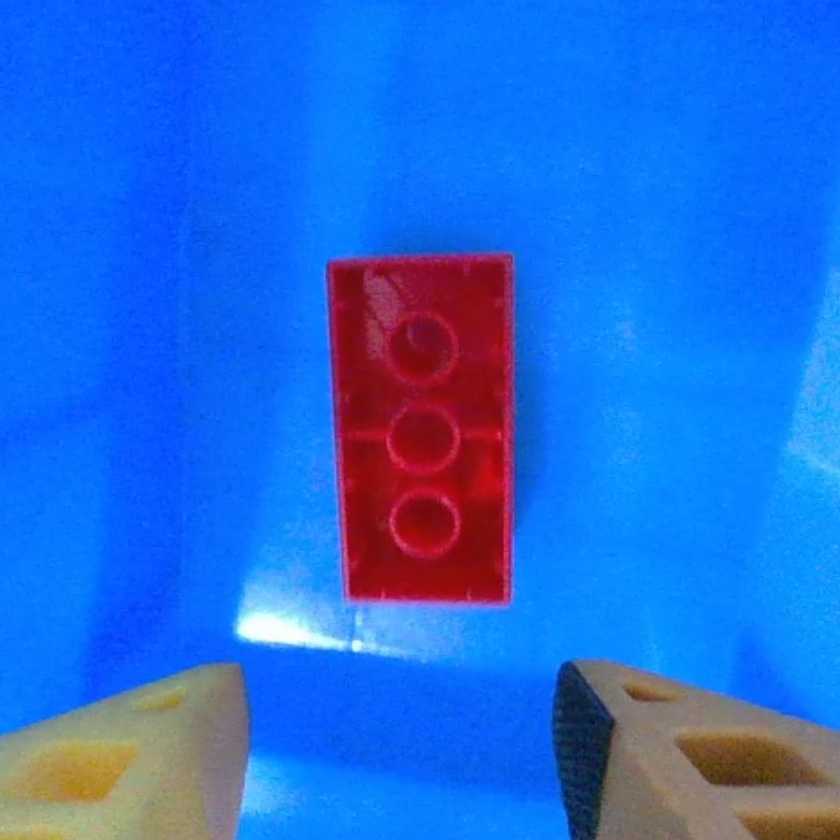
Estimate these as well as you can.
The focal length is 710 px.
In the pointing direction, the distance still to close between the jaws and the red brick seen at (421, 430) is 0.050 m.
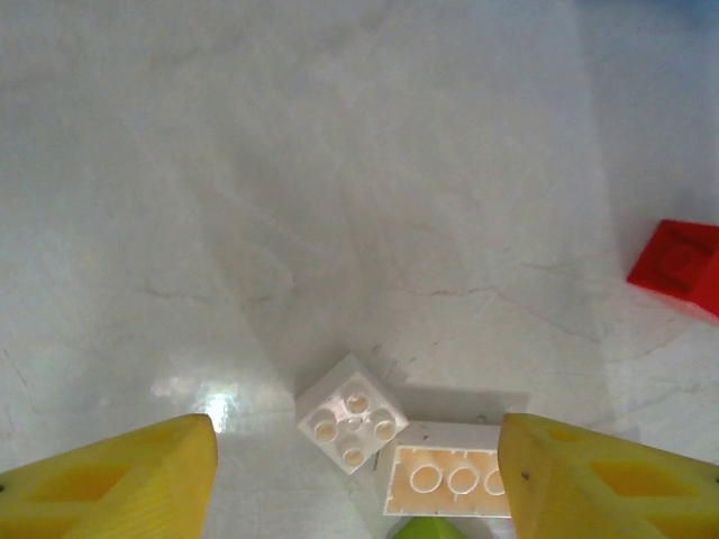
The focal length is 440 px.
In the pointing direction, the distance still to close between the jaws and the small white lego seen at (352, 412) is 0.055 m.
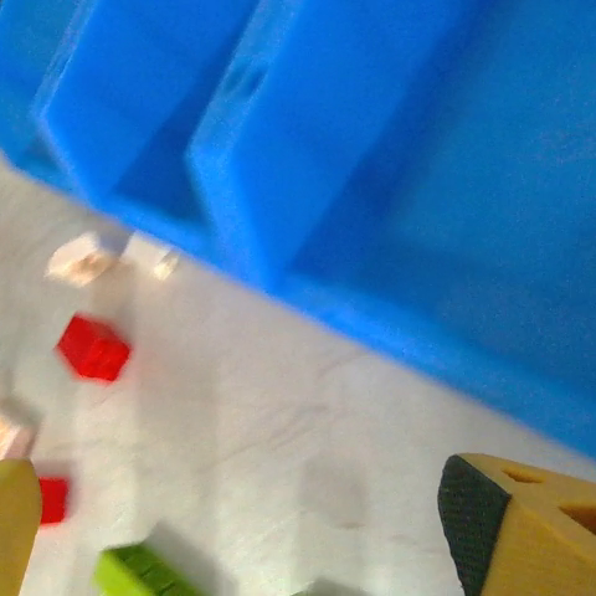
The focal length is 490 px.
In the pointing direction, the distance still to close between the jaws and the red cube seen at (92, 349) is 0.206 m.
